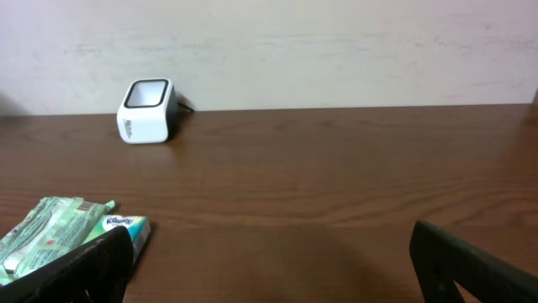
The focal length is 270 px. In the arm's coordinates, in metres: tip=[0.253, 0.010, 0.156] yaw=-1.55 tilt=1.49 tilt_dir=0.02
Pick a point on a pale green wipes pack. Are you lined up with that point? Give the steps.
Pale green wipes pack: at (56, 225)
Where the gripper would land if lowered vertically: below the picture
Error right in the picture ≈ -0.230 m
Error up in the picture ≈ 0.143 m
Picture right, in the arm's axes = (cos(yaw), sin(yaw)) = (cos(-1.55), sin(-1.55)) = (0.021, -1.000)
Picture up, in the arm's axes = (-sin(yaw), cos(yaw)) = (1.000, 0.021)
Move = error right · picture right + error up · picture up = -0.230 · (0.021, -1.000) + 0.143 · (1.000, 0.021) = (0.138, 0.233) m
Goal = tip + move = (0.253, 0.010) + (0.138, 0.233) = (0.391, 0.243) m
Distance to move = √(0.138² + 0.233²) = 0.271 m
Lined up (within 0.02 m)? 0.271 ≥ 0.02, so no
